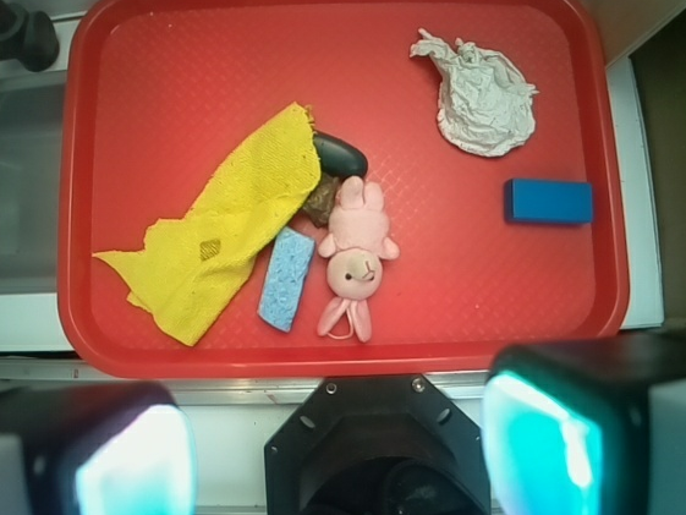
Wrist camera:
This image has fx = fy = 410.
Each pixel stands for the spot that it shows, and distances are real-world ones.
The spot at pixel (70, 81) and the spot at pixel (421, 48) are 26.8 centimeters apart.
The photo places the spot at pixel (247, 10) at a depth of 31.2 centimeters.
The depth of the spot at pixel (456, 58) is 27.8 centimeters.
